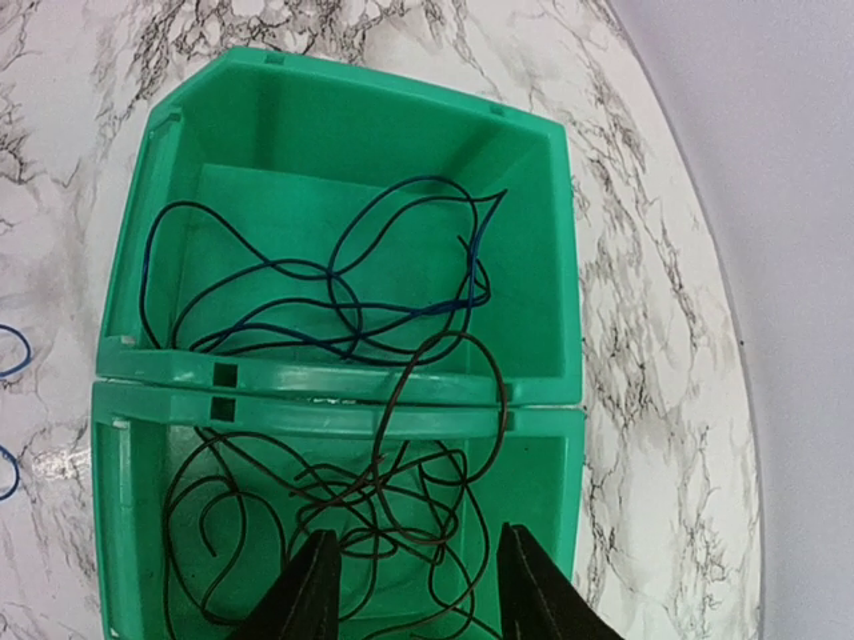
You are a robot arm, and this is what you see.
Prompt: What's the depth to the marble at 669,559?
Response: 26.7 cm

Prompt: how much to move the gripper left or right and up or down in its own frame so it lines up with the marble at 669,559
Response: 18.3 cm right, 18.8 cm down

